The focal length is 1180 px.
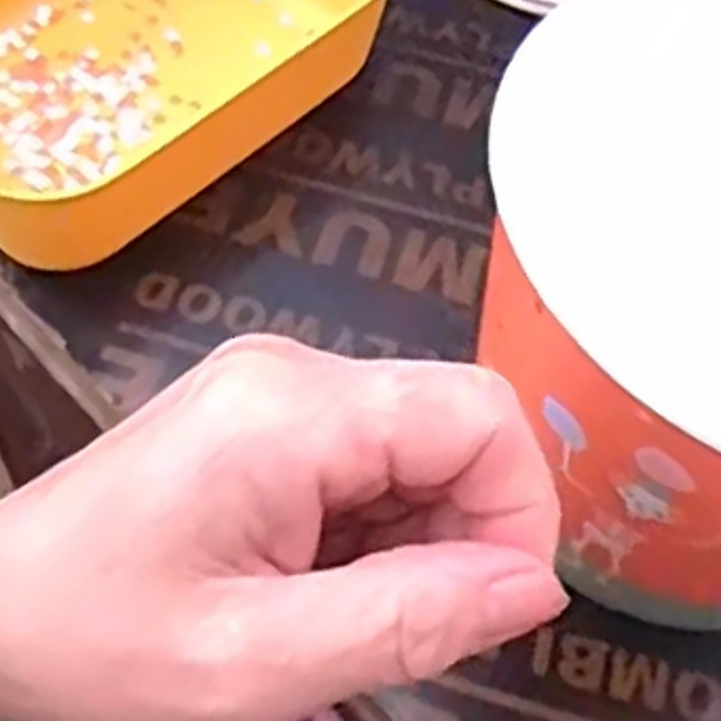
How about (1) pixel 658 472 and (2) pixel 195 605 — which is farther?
(1) pixel 658 472

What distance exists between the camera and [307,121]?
0.46 meters

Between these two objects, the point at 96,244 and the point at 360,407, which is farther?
the point at 96,244

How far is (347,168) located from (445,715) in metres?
0.20

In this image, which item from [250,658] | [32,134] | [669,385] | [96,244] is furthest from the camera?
[32,134]

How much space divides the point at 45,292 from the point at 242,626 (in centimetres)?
23.1

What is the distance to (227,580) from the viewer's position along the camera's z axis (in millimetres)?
206

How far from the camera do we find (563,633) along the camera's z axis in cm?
36.6

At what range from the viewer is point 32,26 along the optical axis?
1.553 feet

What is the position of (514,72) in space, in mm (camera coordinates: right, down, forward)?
(40, -74, 299)

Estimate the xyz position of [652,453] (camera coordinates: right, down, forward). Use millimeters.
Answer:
(68, 21, 280)

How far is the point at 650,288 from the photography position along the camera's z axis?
279 millimetres

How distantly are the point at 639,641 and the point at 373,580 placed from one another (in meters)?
0.18

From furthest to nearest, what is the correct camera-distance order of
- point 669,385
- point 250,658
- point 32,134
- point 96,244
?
point 32,134 > point 96,244 > point 669,385 > point 250,658

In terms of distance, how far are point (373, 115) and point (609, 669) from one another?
0.23m

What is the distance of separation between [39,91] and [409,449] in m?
0.30

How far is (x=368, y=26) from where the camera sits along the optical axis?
442 mm

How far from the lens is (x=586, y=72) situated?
0.30 meters

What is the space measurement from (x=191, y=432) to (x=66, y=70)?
0.978 ft

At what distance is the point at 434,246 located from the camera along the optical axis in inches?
17.17

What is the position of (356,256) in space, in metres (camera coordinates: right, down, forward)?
(-0.002, -0.038, 0.429)

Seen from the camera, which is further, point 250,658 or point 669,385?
point 669,385

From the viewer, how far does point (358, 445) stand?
0.21 meters
